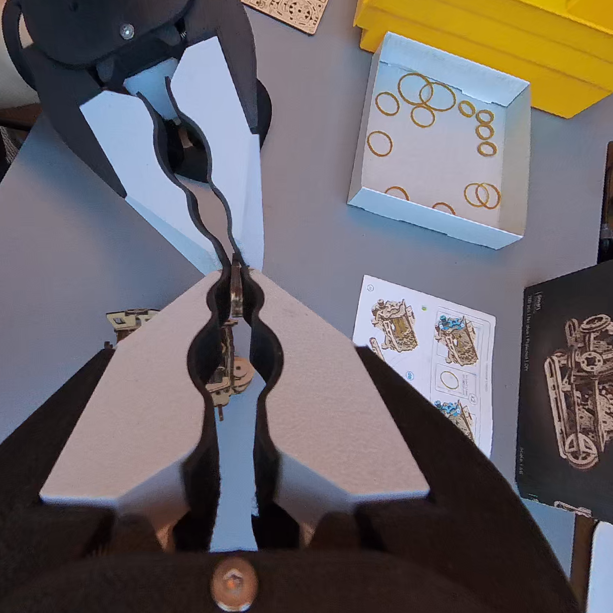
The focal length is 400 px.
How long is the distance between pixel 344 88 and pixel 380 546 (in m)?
0.464

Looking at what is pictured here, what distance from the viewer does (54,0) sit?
14.3 cm

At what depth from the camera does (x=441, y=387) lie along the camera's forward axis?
393 millimetres

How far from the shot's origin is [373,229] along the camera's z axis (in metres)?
0.413

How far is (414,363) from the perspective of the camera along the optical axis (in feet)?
1.284

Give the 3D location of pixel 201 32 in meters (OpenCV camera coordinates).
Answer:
(-0.043, -0.109, 0.154)

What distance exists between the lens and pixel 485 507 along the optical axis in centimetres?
6.8

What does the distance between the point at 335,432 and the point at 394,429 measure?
11 millimetres

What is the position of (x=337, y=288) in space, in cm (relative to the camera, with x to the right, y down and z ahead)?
(2.5, -1.7, 38.5)

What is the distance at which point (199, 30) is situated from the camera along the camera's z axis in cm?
15.4

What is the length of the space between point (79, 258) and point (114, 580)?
323mm

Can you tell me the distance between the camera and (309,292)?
14.78 inches

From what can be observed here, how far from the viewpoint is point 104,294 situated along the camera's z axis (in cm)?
31.3

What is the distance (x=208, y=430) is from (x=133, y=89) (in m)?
0.173

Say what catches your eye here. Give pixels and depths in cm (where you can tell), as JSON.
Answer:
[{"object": "grey worktop", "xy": [53, 292], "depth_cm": 29.9}, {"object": "small wooden model", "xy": [226, 370]}]
